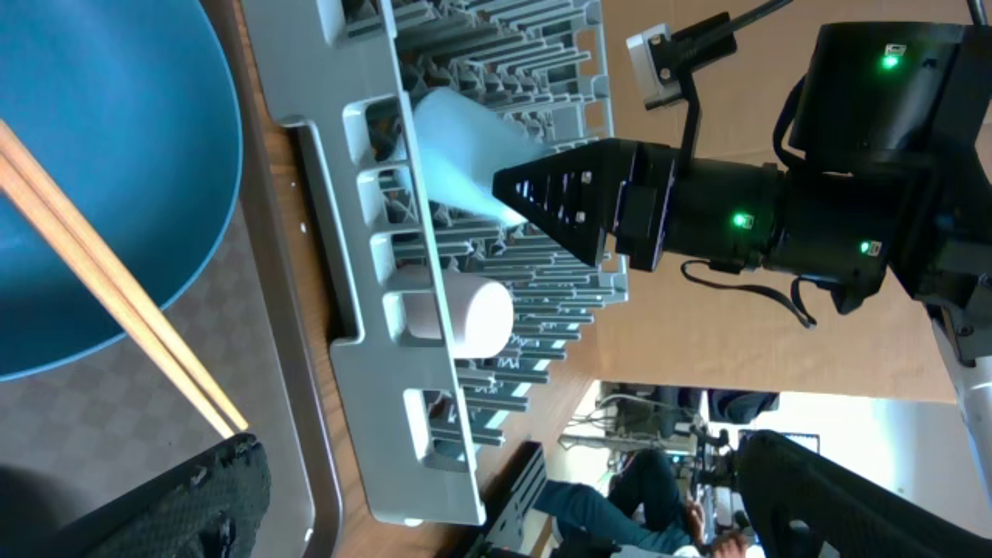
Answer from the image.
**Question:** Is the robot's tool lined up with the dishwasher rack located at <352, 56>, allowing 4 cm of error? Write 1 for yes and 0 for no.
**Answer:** 0

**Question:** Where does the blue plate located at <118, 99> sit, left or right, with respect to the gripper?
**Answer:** I'd say left.

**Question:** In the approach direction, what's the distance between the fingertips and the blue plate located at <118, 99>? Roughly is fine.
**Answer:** It's 18 cm.

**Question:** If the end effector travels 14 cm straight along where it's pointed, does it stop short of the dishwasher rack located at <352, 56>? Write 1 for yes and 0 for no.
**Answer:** 1

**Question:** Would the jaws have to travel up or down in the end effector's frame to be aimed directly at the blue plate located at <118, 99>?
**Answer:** Move up.

